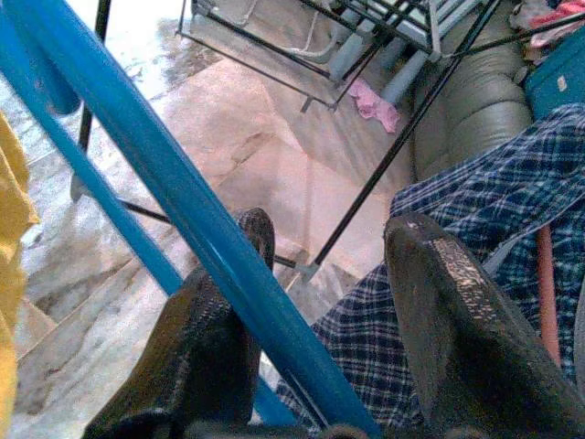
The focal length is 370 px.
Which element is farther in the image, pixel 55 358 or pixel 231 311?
pixel 55 358

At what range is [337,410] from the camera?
0.07 meters

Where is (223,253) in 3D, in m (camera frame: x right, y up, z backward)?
(-0.012, -0.006, -0.061)

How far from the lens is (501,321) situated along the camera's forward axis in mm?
59

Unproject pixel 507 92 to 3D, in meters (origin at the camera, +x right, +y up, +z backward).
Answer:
(0.534, 0.306, -0.919)

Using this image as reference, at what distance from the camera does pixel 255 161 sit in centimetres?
101.8

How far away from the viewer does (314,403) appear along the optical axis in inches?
2.56

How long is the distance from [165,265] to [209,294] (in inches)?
4.97

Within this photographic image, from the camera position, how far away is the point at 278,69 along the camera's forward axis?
121.6cm

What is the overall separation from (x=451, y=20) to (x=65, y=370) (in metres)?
1.38

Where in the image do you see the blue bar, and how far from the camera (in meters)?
(184,228), 0.062 meters

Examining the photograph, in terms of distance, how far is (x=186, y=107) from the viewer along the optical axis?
1.01m

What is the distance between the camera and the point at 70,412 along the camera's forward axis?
617mm

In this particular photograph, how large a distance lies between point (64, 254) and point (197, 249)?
2.606 ft

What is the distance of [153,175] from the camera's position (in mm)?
63

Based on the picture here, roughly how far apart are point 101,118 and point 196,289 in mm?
35

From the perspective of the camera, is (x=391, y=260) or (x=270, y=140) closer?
(x=391, y=260)

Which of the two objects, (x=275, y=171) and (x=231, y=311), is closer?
(x=231, y=311)
